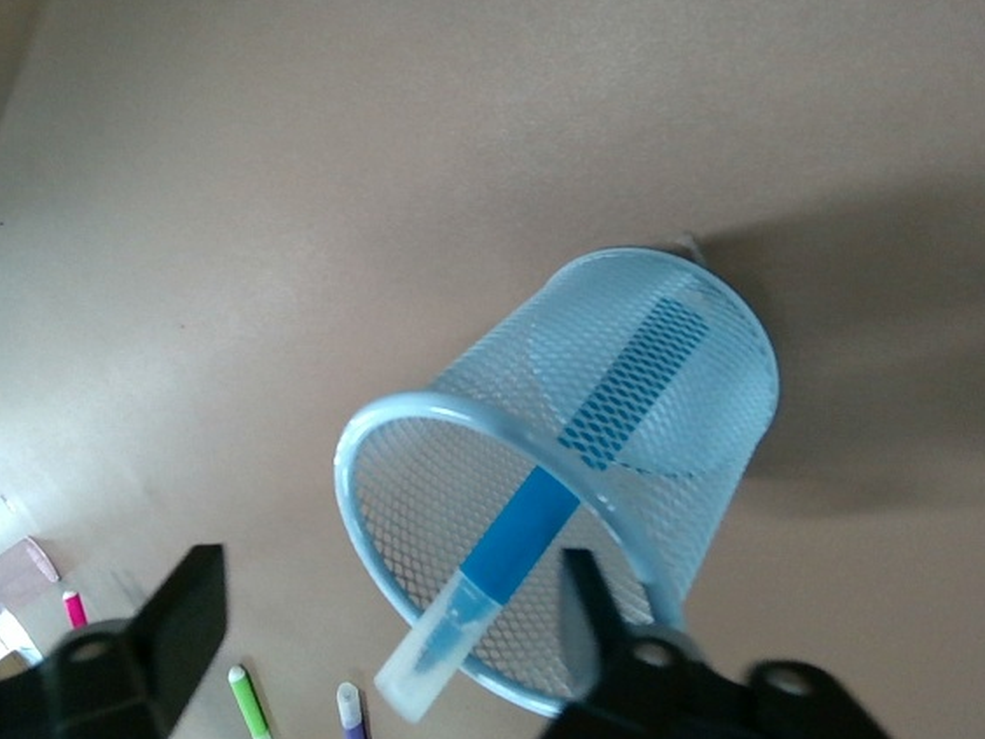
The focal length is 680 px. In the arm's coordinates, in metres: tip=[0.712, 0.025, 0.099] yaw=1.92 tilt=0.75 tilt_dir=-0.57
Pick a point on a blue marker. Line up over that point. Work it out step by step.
Blue marker: pixel (538, 519)
Spot straight below the gripper: (586, 375)
Offset right in the image ≈ 0.023 m (as if seen from straight overhead; perspective puts the point's pixel left of the landing spot)
Offset up in the image ≈ 0.010 m (as if seen from straight overhead; perspective puts the point's pixel below the landing spot)
Image right, in the arm's axes = (cos(yaw), sin(yaw)) = (cos(1.92), sin(1.92)) = (-0.342, 0.940)
Image up, in the arm's axes = (-sin(yaw), cos(yaw)) = (-0.940, -0.342)
Move = offset right × image right + offset up × image up = 0.023 × (-0.342, 0.940) + 0.010 × (-0.940, -0.342) = (-0.017, 0.018) m
Target = tip + move = (0.712, 0.025) + (-0.017, 0.018) = (0.695, 0.043) m
Length of the move = √((-0.017)² + 0.018²) = 0.025 m
Lined up already (within 0.02 m)? 0.025 ≥ 0.02, so no
